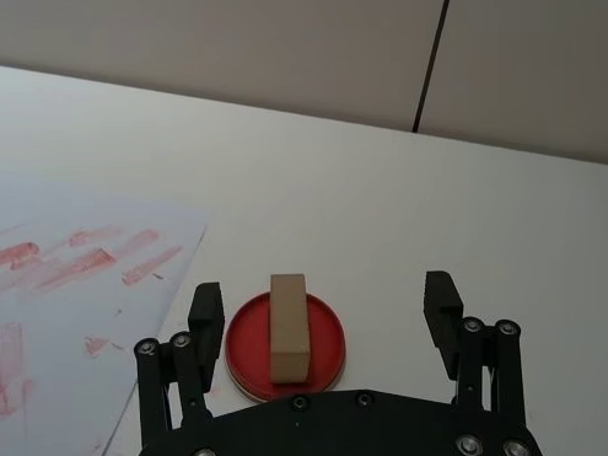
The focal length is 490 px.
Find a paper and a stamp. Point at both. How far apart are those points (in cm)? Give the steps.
Paper: at (30, 289), depth ≈ 28.4 cm
Stamp: at (290, 327), depth ≈ 23.6 cm
Gap in the image plane ≈ 15.6 cm
Depth gap = 28.4 − 23.6 = 4.8 cm
Straight-line distance = √(gap in the image plane² + depth gap²) = √(15.6² + 4.8²) = 16.3 cm
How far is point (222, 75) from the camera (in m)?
0.439
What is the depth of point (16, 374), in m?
0.246
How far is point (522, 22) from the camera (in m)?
0.357
